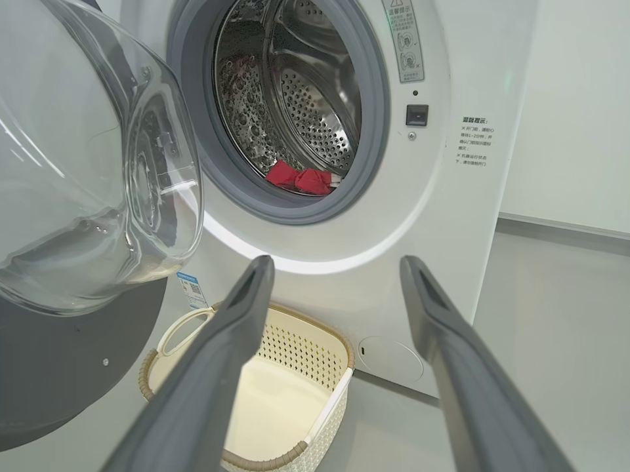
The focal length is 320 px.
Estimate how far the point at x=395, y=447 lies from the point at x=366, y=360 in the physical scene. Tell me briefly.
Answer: 12.3 centimeters
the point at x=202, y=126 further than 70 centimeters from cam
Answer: no
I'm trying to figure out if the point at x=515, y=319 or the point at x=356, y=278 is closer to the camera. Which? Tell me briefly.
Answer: The point at x=356, y=278 is nearer.
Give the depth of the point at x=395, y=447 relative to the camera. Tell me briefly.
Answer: Close to 45.4 centimeters.
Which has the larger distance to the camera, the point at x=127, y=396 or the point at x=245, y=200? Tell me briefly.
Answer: The point at x=127, y=396 lies farther out.
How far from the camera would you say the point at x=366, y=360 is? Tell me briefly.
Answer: The depth is 51.3 centimeters.
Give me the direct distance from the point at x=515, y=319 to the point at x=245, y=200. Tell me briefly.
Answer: Just about 57.5 centimeters.
